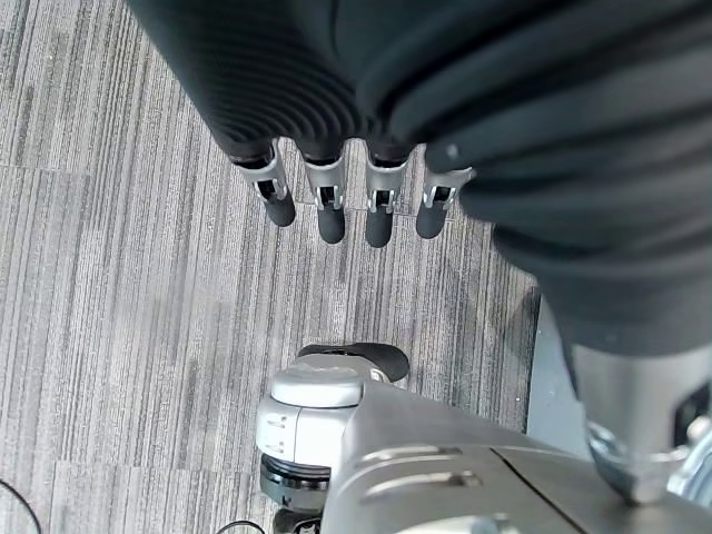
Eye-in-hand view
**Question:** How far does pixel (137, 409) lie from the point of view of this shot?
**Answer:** about 563 millimeters

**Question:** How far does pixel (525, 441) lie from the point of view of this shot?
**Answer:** about 131 millimeters

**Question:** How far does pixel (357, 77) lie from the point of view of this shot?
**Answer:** about 68 millimeters

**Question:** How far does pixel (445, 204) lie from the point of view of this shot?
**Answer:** about 145 millimeters

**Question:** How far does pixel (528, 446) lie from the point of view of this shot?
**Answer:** about 118 millimeters

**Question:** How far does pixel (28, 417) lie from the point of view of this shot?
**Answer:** about 556 millimeters

